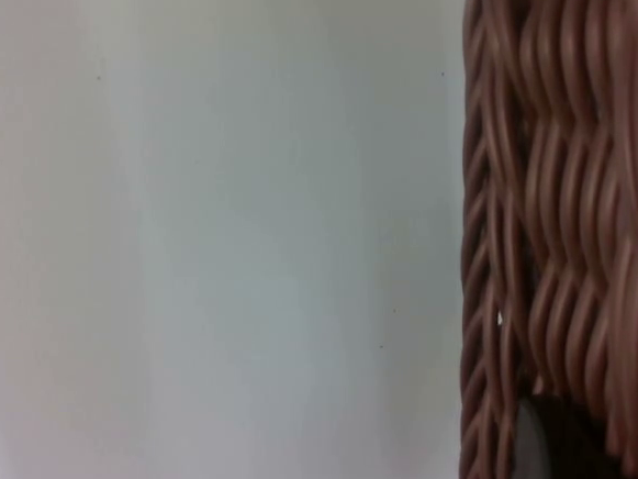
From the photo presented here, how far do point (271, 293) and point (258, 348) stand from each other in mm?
24

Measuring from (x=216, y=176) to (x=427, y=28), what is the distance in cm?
12.3

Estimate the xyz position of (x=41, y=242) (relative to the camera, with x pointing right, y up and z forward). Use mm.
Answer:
(-96, -1, 237)

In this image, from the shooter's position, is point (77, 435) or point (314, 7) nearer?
point (77, 435)

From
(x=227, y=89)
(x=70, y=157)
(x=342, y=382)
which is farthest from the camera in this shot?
(x=342, y=382)

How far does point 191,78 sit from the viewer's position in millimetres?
258

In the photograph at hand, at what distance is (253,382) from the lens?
0.282 meters

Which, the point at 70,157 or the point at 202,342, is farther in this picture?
the point at 202,342

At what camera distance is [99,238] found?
0.808 feet

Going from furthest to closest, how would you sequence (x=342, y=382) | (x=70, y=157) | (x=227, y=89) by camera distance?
(x=342, y=382) > (x=227, y=89) > (x=70, y=157)

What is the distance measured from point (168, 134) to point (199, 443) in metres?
0.123

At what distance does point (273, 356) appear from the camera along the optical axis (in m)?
0.286

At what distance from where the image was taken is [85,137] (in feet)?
0.791

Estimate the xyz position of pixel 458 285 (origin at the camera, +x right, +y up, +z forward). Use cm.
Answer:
(6.9, -2.3, 33.3)

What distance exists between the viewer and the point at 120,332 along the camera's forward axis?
0.253m

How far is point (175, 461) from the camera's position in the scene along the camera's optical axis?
26.8 centimetres

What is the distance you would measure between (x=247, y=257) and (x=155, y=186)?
0.155 feet

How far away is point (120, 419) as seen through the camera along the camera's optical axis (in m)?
0.256

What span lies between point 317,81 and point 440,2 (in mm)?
76

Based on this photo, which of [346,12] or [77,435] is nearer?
[77,435]

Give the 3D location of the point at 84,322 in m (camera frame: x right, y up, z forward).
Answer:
(-0.085, -0.030, 0.246)

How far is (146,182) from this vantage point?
25.3cm
